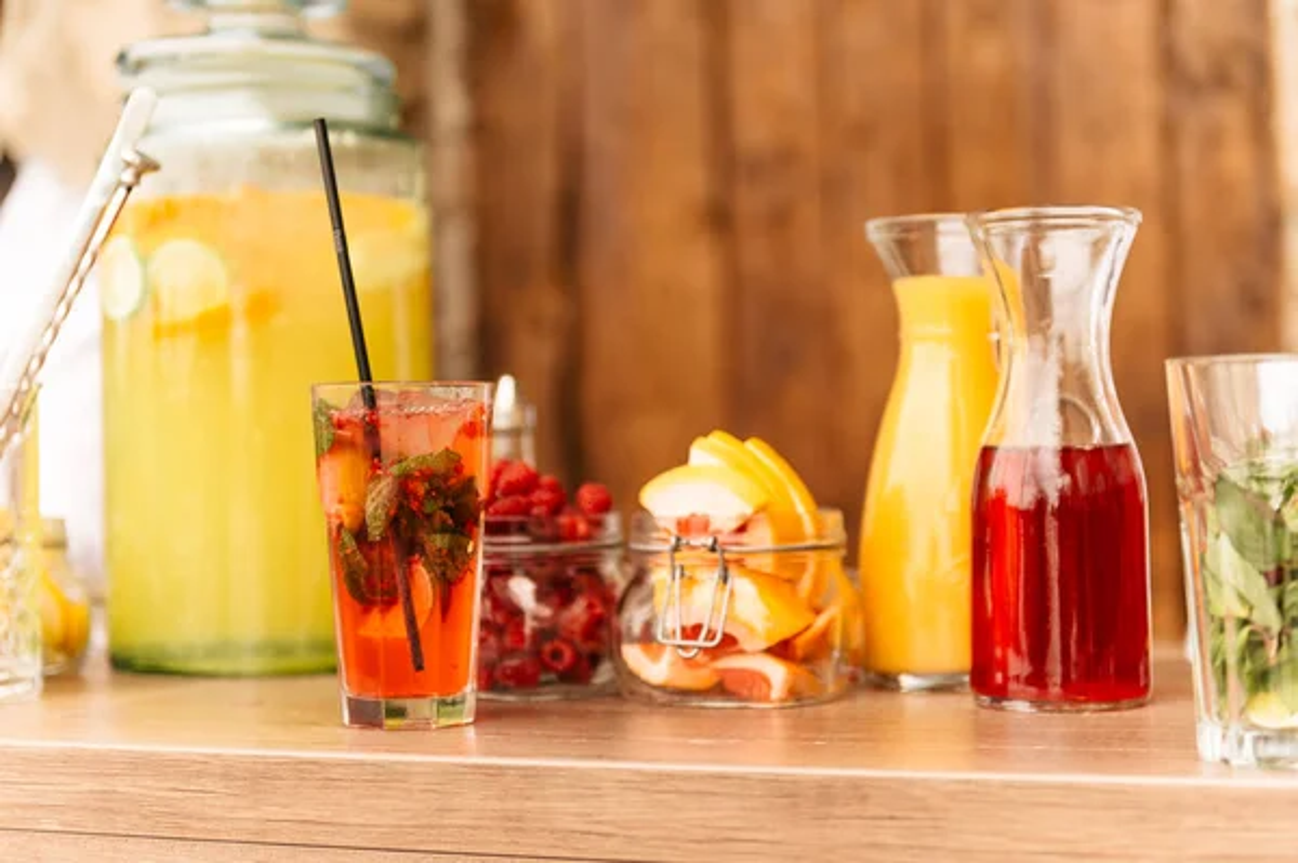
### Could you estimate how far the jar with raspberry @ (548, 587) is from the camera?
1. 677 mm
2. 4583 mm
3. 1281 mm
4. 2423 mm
3.

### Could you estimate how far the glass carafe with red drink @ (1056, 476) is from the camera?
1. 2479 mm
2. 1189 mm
2.

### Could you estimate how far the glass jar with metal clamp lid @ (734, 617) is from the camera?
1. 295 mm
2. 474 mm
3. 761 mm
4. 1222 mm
4.

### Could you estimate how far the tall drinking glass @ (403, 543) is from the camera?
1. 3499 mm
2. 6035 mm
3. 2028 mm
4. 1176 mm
4.

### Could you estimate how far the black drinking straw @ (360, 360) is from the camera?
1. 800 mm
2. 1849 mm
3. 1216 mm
3.

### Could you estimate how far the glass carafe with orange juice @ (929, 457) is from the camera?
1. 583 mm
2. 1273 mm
2.

